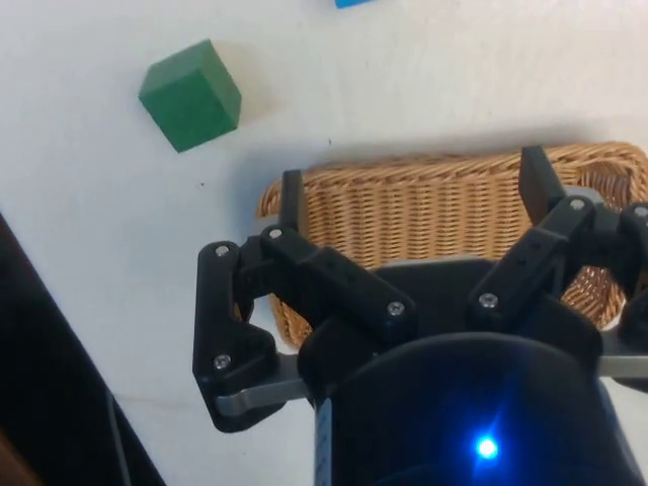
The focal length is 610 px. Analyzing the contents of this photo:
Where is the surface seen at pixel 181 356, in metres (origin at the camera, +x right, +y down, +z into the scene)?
(-0.155, 0.110, 0.661)

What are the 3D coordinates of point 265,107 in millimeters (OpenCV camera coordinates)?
(-47, -113, 476)

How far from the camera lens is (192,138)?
434mm

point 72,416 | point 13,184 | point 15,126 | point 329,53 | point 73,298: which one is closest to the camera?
point 329,53

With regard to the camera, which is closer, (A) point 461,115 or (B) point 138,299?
(A) point 461,115

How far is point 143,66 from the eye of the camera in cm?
45.4

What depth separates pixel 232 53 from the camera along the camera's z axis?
44.8cm

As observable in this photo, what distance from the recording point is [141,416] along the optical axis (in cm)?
72.7

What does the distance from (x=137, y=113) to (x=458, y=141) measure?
0.25 meters

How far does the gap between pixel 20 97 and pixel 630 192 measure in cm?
46.3

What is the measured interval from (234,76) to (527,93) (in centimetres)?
22.2

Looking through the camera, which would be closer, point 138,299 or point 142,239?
point 142,239

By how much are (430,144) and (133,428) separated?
1.635ft

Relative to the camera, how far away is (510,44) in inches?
17.63

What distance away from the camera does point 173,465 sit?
0.80 metres

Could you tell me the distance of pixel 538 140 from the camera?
49.9cm

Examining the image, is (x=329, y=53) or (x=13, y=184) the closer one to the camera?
(x=329, y=53)

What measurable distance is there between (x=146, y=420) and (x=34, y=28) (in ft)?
1.52

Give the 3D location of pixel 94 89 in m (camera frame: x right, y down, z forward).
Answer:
(-0.174, -0.123, 0.465)

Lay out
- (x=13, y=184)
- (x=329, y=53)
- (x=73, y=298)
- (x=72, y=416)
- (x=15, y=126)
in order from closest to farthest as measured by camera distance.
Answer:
(x=329, y=53)
(x=15, y=126)
(x=13, y=184)
(x=73, y=298)
(x=72, y=416)

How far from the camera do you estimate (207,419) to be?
28.94 inches

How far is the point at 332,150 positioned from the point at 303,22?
104 mm

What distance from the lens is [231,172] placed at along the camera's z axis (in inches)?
20.20
